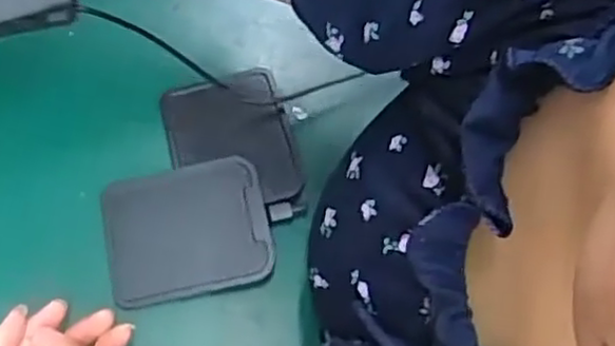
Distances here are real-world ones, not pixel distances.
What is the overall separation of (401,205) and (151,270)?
0.201 metres

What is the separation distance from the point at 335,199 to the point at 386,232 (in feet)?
0.131

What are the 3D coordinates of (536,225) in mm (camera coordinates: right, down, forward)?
(73, 17, 241)

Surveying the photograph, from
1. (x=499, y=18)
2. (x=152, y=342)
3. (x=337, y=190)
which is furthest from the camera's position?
(x=152, y=342)

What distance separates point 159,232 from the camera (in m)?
0.443

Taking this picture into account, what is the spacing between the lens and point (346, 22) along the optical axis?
0.997ft

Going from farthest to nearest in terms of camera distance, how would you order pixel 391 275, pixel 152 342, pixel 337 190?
pixel 152 342, pixel 337 190, pixel 391 275

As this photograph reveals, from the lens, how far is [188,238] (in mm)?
443

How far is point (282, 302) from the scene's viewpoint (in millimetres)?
430

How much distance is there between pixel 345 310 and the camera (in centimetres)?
31.5

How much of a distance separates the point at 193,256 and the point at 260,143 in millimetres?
84

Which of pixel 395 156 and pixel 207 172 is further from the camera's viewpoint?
pixel 207 172

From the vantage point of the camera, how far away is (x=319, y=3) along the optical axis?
12.28 inches

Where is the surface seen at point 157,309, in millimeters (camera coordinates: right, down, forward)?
(-90, 82, 430)

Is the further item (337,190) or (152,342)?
(152,342)

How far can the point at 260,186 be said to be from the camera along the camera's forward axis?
452mm

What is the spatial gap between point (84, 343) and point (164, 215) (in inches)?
3.61

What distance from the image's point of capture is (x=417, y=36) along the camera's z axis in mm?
270

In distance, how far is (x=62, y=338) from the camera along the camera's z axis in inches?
15.03

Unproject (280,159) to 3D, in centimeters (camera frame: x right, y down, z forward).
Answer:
(-1.8, -0.9, 46.1)

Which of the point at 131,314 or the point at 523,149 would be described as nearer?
the point at 523,149

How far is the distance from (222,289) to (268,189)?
0.068 metres

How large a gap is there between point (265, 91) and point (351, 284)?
0.665 ft
